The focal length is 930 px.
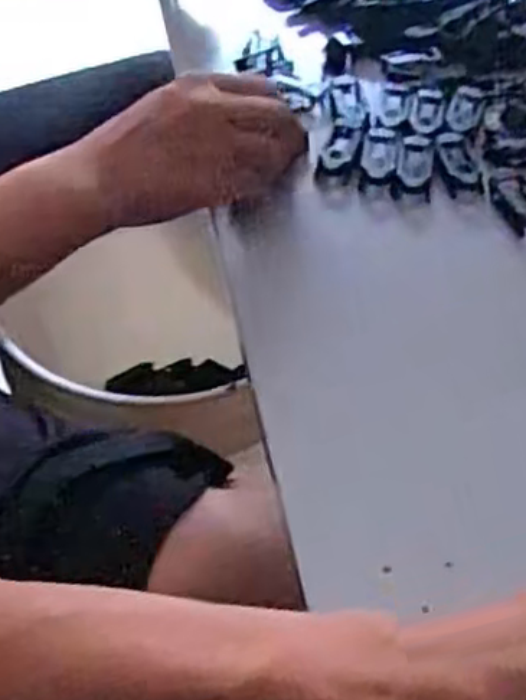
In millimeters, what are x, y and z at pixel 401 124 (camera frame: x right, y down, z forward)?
(89, -145, 589)

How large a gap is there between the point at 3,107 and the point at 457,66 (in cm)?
40.9

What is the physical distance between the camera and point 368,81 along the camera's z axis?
0.623 m

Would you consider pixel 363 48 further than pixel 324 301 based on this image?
Yes

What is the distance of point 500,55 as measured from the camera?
0.649 metres

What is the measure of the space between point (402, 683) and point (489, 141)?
37.1 cm

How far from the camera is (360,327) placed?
53.0cm

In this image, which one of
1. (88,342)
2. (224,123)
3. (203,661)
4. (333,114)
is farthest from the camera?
(88,342)

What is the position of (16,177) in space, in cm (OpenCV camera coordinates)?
(-13.3, -9.4, 51.4)

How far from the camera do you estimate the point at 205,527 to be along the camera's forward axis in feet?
1.675

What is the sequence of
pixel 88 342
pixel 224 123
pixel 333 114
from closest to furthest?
pixel 224 123
pixel 333 114
pixel 88 342

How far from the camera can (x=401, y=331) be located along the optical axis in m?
0.525

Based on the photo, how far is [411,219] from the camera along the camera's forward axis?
1.807ft

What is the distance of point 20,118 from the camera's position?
814mm

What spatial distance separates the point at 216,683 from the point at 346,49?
0.479 m

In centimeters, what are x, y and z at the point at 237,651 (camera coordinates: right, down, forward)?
(-0.9, 10.6, 33.1)

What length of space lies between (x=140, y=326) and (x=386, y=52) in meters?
0.506

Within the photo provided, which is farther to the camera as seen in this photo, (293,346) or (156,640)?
(293,346)

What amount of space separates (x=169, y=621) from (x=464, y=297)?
266mm

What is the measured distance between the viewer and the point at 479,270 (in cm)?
52.4

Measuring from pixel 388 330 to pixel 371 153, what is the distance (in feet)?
0.390

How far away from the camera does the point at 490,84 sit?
620 millimetres

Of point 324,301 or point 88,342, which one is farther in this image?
point 88,342
